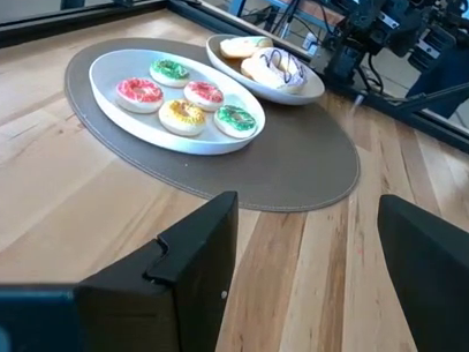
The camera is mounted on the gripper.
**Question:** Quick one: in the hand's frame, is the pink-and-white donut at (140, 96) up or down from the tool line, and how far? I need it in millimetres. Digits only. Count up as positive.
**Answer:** -28

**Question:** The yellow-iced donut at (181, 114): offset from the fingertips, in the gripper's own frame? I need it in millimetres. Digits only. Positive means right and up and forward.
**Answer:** (-120, -48, 294)

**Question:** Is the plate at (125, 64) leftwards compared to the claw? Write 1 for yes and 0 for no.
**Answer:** 1

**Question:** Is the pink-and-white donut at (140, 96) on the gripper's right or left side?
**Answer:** left

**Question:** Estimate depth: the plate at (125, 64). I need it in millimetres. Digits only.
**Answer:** 450

